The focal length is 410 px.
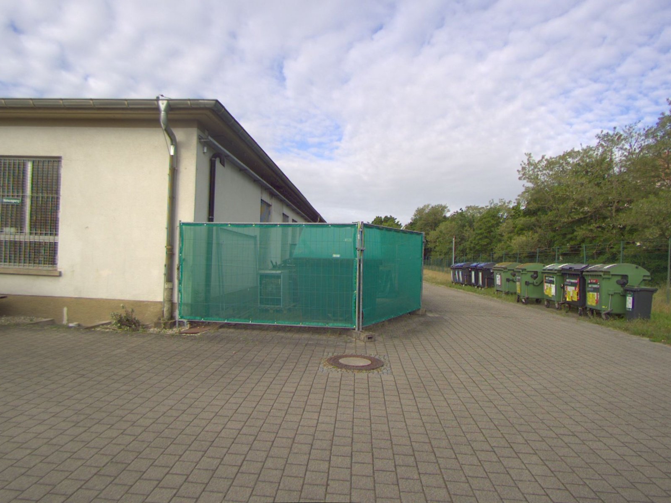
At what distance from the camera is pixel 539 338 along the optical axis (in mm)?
7714

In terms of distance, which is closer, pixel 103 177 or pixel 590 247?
pixel 103 177

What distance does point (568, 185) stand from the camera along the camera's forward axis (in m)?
43.1

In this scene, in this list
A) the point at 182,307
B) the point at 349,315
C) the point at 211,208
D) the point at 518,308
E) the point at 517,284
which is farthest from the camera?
the point at 517,284

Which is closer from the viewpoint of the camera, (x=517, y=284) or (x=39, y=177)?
(x=39, y=177)

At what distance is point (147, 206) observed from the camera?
7.94 m

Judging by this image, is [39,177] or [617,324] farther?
[617,324]

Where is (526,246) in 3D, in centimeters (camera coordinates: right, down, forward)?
(2414, -59, 5391)

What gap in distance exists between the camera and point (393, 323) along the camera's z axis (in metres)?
8.71

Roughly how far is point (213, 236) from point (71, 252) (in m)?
2.82

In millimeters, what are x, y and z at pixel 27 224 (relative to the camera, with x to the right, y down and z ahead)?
(-6436, -532, 8289)

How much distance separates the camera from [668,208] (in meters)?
31.7

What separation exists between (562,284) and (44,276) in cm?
1354

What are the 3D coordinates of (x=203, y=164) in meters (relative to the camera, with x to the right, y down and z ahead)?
(-2.77, -1.74, 8.47)

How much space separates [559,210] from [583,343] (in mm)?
48098

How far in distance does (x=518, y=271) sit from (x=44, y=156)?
14416mm

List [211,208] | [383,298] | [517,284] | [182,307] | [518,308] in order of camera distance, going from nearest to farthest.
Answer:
[182,307], [383,298], [211,208], [518,308], [517,284]

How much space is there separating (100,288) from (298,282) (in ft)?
12.9

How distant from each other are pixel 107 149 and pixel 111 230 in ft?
5.05

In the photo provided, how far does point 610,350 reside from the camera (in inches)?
275

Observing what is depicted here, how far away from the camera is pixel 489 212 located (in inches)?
2919

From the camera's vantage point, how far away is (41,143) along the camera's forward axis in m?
8.05

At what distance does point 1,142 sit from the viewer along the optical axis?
8113 mm
